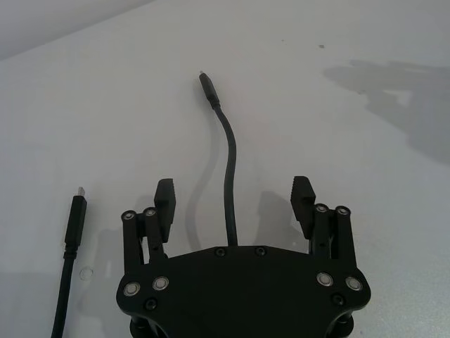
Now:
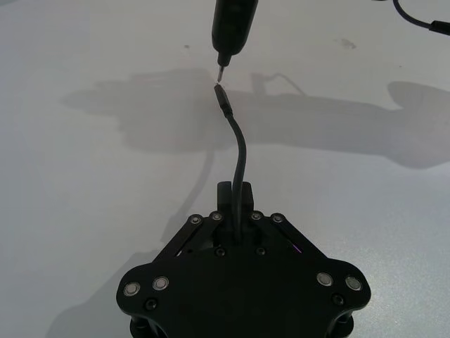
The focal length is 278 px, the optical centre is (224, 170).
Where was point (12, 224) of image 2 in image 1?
[137, 203]
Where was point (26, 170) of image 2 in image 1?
[153, 155]
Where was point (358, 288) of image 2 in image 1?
on the gripper
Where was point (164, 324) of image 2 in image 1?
on the gripper
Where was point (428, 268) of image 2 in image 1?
out of view
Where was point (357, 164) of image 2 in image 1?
out of view
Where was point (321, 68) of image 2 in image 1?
out of view
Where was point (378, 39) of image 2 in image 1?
out of view
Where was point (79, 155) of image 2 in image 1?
[200, 147]
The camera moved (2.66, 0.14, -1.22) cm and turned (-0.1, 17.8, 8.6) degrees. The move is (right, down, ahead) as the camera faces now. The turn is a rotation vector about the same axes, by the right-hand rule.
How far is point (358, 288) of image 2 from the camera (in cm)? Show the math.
In image 1: it moves with the camera, so can't triangulate
Depth ≈ 10.1 cm
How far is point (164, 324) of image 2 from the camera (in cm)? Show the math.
In image 1: it moves with the camera, so can't triangulate
Depth ≈ 8.7 cm
